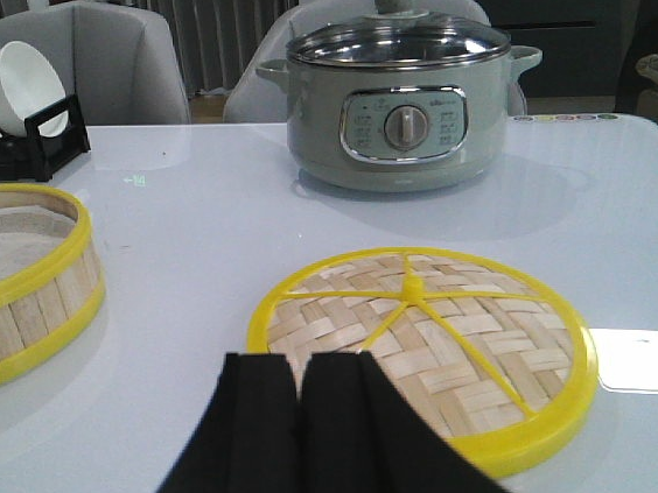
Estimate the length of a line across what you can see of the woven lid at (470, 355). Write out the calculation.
Physical size ≈ 21.6 cm
Endpoints: (296, 272), (585, 411)
Size in pixels = √((585 − 296)² + (411 − 272)²) = 321 px
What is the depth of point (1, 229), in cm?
51.7
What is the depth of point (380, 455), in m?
0.082
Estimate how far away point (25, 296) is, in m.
0.377
